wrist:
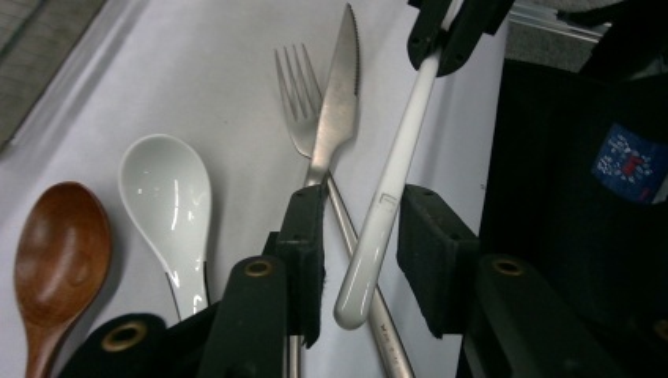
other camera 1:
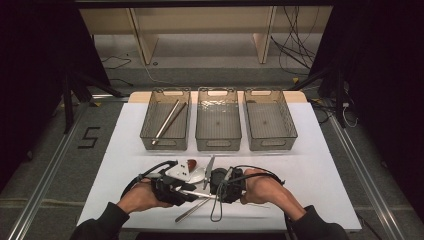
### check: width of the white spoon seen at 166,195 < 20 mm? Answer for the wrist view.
No

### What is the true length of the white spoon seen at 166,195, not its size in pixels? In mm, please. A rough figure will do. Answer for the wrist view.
Approx. 71 mm

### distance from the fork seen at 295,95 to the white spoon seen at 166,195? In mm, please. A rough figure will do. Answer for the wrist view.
Approx. 94 mm

